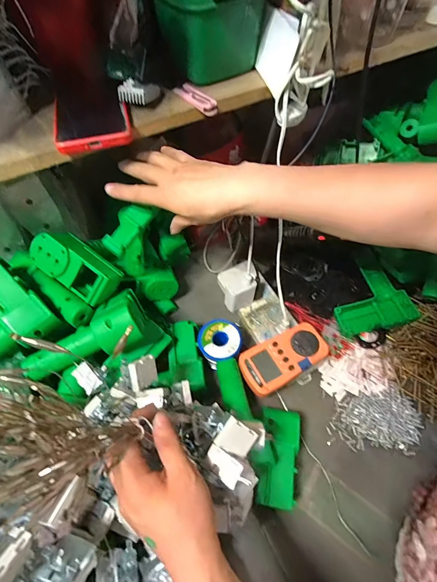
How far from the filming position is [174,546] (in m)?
0.22

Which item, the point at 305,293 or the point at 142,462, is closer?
the point at 142,462

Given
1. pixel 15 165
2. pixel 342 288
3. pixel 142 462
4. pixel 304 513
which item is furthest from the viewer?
pixel 342 288

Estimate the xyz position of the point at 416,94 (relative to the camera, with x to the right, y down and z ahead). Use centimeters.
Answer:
(38.2, -38.0, 58.8)

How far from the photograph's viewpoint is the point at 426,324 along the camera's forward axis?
0.48 metres

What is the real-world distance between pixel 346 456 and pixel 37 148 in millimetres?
548

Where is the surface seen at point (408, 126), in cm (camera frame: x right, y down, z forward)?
(35.4, -30.8, 56.7)

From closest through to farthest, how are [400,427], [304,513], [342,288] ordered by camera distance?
[304,513] → [400,427] → [342,288]

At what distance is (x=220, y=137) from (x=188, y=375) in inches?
16.54

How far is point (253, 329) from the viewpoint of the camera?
0.51 m

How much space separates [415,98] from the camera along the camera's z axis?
0.60m

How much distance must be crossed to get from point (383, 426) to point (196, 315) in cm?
34.2

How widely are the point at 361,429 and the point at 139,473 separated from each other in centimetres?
35.0

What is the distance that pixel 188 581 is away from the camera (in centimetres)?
21.5

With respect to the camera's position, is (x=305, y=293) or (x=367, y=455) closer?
(x=367, y=455)

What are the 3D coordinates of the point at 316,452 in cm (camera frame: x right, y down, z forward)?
(14.2, 23.2, 43.8)

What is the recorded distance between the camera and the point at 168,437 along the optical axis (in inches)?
10.05

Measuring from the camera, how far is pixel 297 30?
0.32m

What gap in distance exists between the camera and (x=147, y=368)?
34.3 cm

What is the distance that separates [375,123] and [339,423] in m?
0.54

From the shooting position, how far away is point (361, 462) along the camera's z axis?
43.3 cm

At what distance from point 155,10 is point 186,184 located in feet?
0.76
